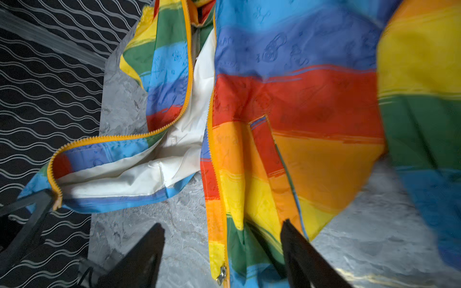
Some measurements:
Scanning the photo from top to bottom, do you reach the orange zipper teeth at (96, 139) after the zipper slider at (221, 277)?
no
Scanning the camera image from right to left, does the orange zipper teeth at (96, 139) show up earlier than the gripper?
no
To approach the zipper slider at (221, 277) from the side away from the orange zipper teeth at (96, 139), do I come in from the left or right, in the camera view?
right
